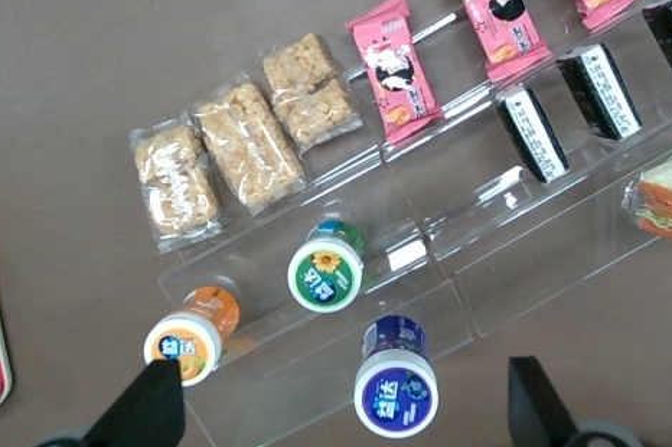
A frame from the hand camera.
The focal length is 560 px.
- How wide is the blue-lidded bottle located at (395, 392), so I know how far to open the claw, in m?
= 0.052
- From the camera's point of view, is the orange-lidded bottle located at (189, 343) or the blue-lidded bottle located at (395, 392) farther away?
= orange-lidded bottle
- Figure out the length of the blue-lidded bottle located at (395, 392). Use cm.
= 9.1
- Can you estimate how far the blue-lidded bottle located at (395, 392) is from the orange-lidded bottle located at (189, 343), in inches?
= 6.6
